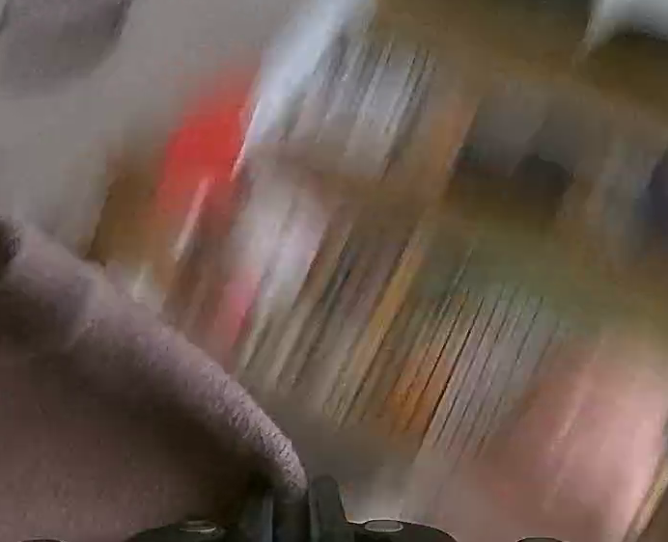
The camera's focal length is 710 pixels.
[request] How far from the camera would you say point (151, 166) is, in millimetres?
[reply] 702
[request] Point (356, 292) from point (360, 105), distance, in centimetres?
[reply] 23.7
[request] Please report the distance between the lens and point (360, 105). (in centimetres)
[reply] 87.5
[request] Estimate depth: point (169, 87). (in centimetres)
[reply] 120.8
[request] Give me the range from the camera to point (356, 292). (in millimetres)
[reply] 814
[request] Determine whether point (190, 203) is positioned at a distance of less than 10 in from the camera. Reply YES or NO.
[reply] NO
